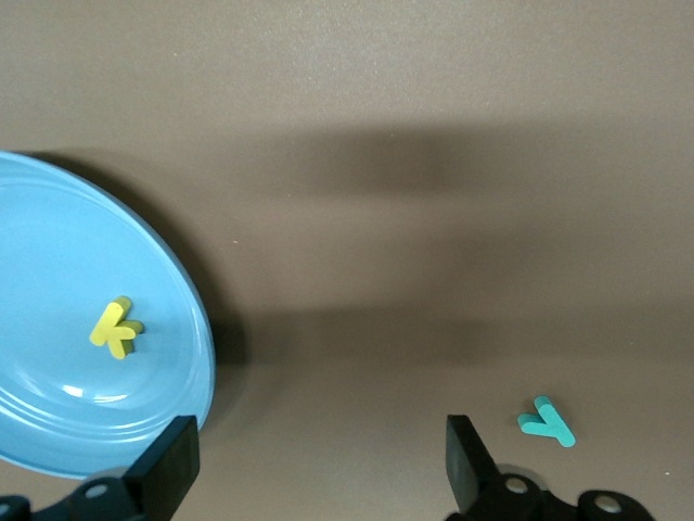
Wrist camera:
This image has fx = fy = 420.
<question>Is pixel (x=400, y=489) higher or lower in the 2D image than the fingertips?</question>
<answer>lower</answer>
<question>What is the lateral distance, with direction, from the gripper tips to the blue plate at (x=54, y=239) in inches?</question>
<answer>left: 5.7</answer>
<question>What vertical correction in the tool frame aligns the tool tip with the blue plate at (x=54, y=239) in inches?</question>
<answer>up: 2.8</answer>
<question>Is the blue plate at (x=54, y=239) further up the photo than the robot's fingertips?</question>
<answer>yes</answer>
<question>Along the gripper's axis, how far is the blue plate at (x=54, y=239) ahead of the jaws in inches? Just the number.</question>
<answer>2.4</answer>
